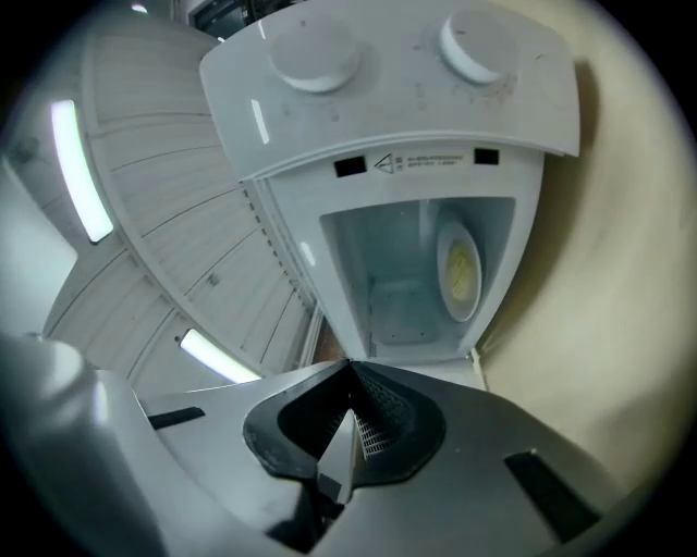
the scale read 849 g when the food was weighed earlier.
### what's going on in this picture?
a gripper is in front of an open white appliance with a white dish holding something yellow inside, and there are bright lights off to the left.

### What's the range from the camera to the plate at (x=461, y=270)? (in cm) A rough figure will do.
21 cm

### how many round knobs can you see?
two

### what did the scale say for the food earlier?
it read 849 g.

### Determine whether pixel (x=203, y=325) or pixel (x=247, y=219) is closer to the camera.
pixel (x=203, y=325)

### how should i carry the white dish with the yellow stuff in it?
keep it level, don't spill it

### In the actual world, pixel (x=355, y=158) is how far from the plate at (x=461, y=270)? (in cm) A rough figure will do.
20 cm

